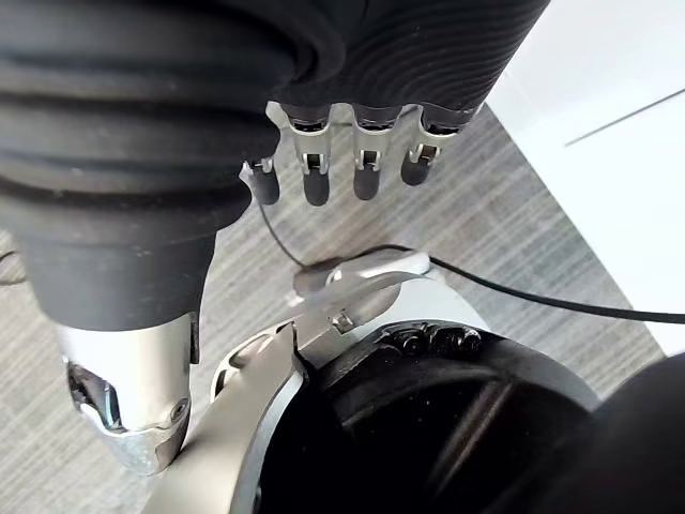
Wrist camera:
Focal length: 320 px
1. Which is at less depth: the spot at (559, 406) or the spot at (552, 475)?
spot at (552, 475)
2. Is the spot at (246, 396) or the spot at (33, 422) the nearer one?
spot at (246, 396)
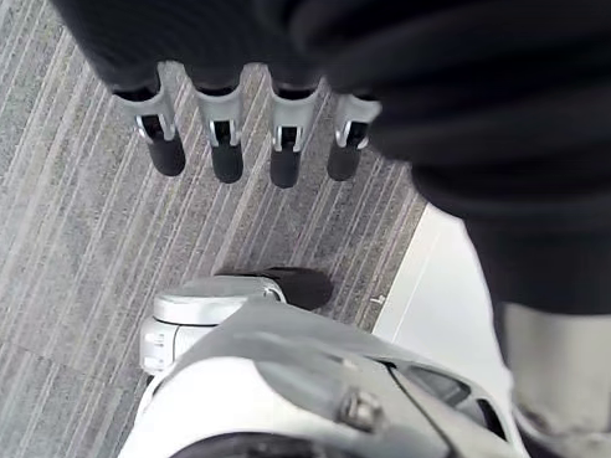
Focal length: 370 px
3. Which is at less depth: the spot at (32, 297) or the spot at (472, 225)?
spot at (472, 225)
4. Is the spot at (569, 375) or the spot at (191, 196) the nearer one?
spot at (569, 375)
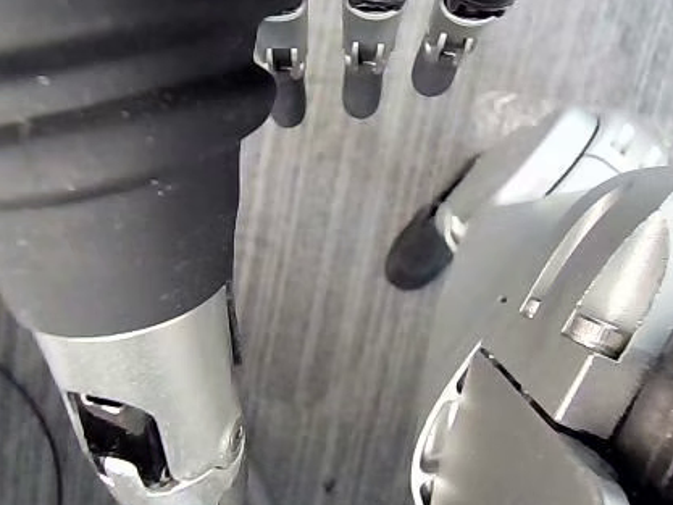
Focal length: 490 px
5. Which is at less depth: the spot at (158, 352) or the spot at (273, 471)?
spot at (158, 352)
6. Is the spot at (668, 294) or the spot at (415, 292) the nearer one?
spot at (668, 294)
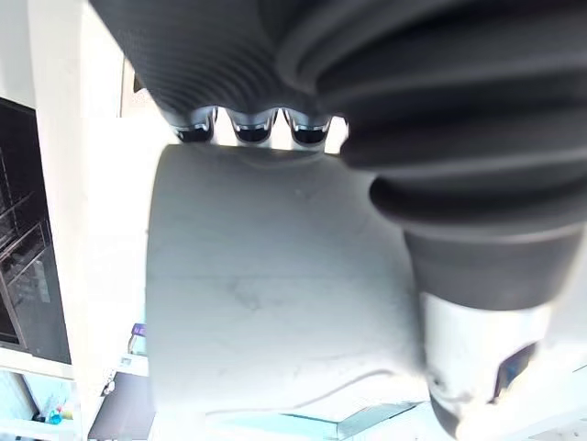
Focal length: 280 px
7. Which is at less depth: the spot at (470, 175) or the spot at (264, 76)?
spot at (470, 175)
